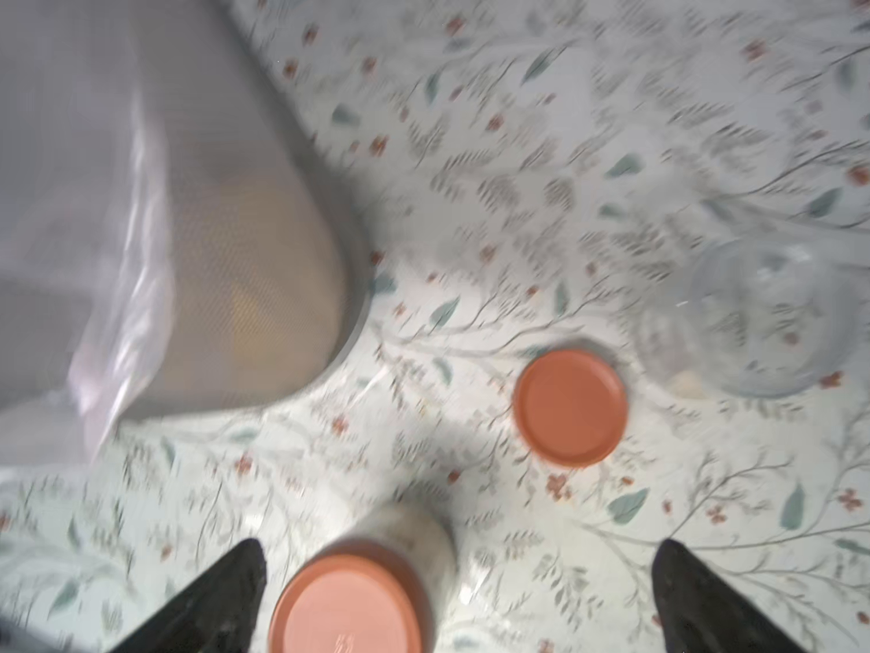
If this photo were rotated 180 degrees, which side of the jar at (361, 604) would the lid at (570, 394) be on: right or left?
left
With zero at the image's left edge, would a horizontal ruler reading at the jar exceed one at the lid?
no
